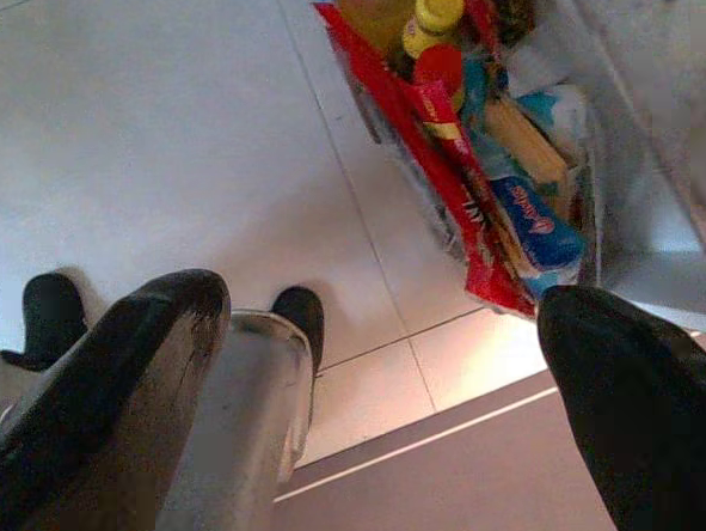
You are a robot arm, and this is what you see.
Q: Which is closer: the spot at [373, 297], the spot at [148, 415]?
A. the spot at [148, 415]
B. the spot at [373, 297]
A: A
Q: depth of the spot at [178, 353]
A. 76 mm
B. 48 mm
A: A
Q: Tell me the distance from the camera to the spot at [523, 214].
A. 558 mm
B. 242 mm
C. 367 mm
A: C
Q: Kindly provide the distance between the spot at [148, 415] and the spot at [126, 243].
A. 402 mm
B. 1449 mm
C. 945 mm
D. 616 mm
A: D
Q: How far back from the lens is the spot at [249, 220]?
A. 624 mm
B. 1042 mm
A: A
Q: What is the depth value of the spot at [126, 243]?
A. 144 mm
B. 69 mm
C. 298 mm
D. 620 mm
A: D
